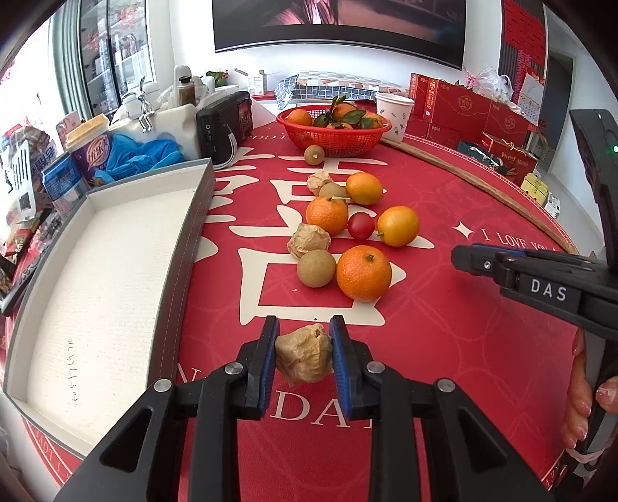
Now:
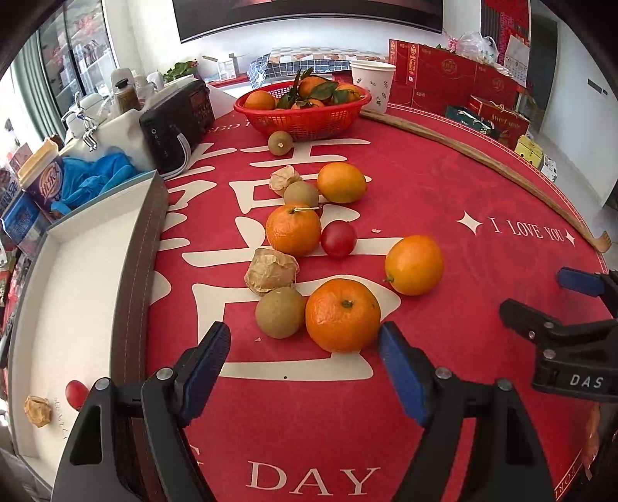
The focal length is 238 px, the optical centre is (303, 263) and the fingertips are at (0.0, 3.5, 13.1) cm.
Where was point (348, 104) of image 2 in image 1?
[372, 130]
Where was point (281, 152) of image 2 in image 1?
[314, 162]
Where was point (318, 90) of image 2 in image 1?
[350, 116]
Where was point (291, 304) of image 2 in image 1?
[327, 260]
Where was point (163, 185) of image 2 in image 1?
[213, 173]
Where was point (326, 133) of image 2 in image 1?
[352, 152]
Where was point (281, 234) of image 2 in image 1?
[320, 214]
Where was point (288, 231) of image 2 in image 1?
[326, 212]
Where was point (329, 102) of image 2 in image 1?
[357, 127]
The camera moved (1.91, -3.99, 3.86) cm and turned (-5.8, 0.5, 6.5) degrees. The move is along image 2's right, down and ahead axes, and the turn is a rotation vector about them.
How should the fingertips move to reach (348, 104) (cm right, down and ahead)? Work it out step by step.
In image 1: (372, 130)
Lens distortion: too large to triangulate
Estimated depth ≈ 19.9 cm
Right of the camera ≈ 4.6 cm
Down from the camera ≈ -16.3 cm
Offset = (right, down, depth) - fingertips = (4.6, -16.3, 19.9) - (0.0, 3.5, 13.1) = (4.6, -19.8, 6.8) cm
Is that point where the fingertips would close? no
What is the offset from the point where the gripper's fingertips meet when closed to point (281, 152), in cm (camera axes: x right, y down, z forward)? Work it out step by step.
In image 1: (314, 162)
Lens distortion: small
With the camera's turn undone = (314, 162) rotated by (5.8, -0.5, -6.5) degrees = (299, 132)
Shift in y = 132 - 152 = -20 px
Pixels from centre = 132 - 263 = -131 px
Depth = (focal length · move down - pixels from centre · move ahead) / shift = (238 · (-3.99) - (-131) · 3.86) / (-20) = (-949.62 - (-505.66)) / (-20) = -443.96 / (-20) = 22.2 cm
Right of the camera ≈ -2.2 cm
Down from the camera ≈ -11.3 cm
Offset = (right, down, depth) - fingertips = (-2.2, -11.3, 22.2) - (0.0, 3.5, 13.1) = (-2.2, -14.8, 9.1) cm
Is that point where the fingertips would close? no
